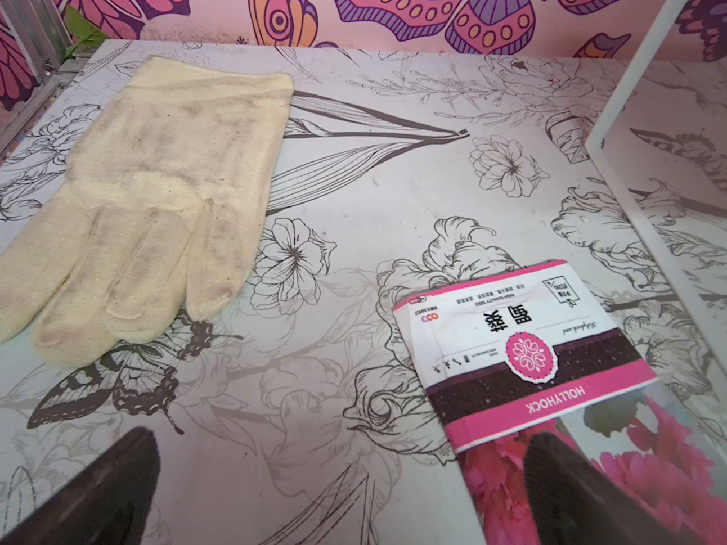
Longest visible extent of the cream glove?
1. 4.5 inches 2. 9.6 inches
2
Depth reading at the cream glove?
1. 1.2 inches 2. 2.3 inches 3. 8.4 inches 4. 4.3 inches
3
